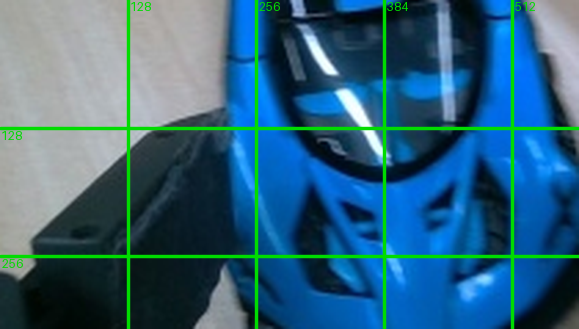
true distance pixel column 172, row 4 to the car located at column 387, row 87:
0.081 m
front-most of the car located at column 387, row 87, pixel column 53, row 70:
the car located at column 387, row 87
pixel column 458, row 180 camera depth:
0.106 m
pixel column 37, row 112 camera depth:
0.164 m
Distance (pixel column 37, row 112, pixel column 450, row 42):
0.106 m
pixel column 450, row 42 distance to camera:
0.114 m
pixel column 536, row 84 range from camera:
0.108 m
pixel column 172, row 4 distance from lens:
0.170 m
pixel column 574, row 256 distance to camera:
0.102 m
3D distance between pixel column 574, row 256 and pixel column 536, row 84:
0.033 m
